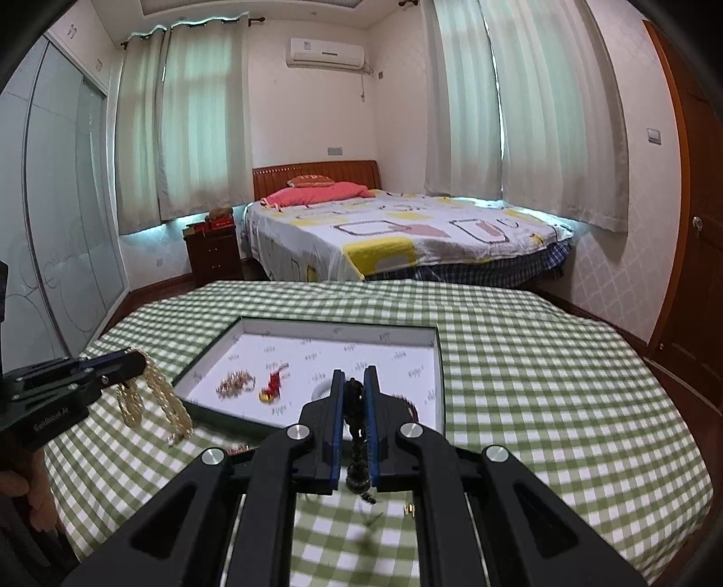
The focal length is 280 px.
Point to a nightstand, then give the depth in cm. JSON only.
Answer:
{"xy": [213, 253], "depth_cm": 203.9}

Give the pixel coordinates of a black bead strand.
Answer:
(357, 436)

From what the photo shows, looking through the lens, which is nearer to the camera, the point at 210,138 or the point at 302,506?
the point at 302,506

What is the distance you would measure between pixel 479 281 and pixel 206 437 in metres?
0.965

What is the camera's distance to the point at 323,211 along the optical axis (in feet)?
4.965

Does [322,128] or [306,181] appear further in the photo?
[322,128]

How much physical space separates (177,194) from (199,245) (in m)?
0.559

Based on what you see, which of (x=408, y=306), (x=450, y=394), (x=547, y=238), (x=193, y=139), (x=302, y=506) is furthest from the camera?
(x=193, y=139)

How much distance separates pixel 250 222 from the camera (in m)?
2.012

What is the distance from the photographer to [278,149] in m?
2.296

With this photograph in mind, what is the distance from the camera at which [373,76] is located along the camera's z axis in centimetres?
227.7

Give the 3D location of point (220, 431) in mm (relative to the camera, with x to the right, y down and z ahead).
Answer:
(-151, 139, 270)

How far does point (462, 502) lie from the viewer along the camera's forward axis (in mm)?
46

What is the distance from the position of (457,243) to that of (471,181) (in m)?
1.199

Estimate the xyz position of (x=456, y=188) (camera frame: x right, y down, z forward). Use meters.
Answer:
(0.775, -0.911, 1.821)

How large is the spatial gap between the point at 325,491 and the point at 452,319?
0.439 meters

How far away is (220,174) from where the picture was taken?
2064 mm

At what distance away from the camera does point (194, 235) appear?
6.253 feet

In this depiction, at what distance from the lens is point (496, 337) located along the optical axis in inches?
16.03

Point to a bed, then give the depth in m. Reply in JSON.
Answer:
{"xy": [398, 235], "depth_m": 0.789}
